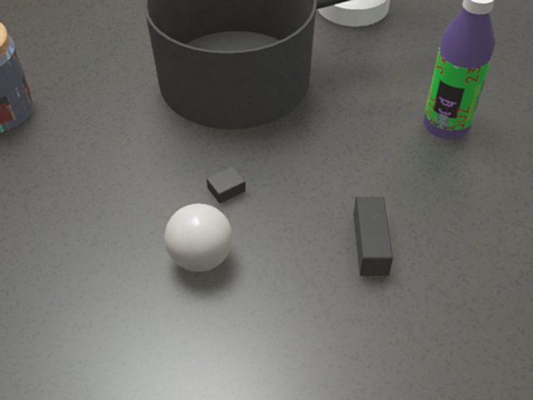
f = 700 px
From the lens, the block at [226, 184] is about 75.7cm away.
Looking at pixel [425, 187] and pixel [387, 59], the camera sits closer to pixel [425, 187].
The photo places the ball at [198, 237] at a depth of 65.7cm.
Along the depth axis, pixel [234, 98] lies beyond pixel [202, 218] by 13.8cm.
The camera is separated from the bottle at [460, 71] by 75.1cm.
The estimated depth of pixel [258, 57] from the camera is 76.1cm.
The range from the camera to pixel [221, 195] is 75.3cm.
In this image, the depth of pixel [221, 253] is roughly 67.2cm.
